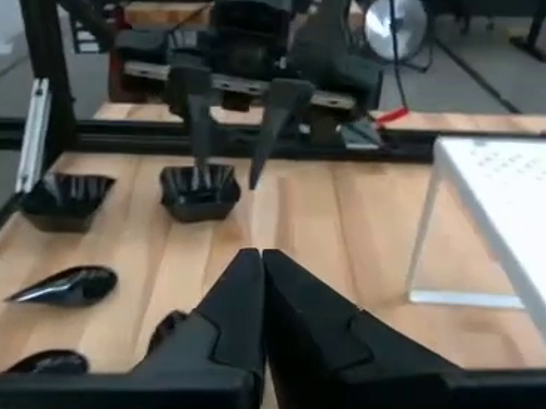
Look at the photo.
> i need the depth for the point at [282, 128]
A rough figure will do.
approximately 34 cm
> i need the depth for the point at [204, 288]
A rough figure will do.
approximately 45 cm
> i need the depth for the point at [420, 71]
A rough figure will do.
approximately 382 cm
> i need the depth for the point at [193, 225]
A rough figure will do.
approximately 53 cm
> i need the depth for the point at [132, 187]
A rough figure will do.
approximately 59 cm
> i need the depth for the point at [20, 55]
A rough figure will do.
approximately 357 cm
